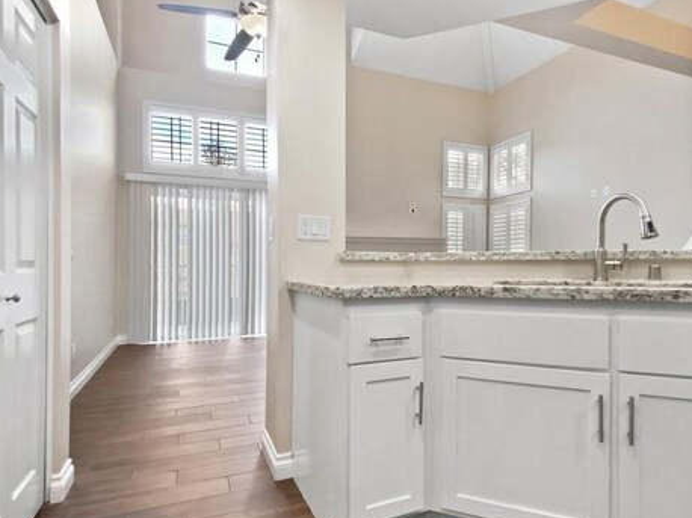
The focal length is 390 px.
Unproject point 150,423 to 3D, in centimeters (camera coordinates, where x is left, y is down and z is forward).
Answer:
(117, 99, 240)

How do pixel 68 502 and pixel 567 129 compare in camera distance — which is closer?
pixel 68 502

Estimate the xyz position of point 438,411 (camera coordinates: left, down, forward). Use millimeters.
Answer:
(-330, 536, 1363)

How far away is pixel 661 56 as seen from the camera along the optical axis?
3.13m

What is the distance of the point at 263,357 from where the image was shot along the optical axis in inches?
161

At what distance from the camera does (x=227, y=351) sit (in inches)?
174

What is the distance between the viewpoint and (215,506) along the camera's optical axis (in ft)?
5.19

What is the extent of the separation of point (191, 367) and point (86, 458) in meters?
1.76

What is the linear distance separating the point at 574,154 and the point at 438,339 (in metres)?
4.66

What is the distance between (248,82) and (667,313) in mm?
5619

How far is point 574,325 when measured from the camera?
3.90 feet

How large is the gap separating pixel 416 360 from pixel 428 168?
5.11 metres

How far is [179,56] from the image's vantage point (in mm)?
5281

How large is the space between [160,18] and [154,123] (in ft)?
4.66

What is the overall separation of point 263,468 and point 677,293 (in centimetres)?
180

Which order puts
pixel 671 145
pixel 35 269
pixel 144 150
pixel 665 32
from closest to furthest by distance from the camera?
pixel 35 269 < pixel 665 32 < pixel 671 145 < pixel 144 150

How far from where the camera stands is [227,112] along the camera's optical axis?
17.6 feet

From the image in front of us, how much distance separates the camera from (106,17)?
4499 mm

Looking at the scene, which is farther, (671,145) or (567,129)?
(567,129)

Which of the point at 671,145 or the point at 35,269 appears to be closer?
the point at 35,269

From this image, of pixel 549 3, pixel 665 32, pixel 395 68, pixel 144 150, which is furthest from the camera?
pixel 395 68

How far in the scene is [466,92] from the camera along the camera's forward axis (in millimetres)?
6255

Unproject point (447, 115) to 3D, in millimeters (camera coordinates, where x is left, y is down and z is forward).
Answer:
(-1638, -2282, 6180)
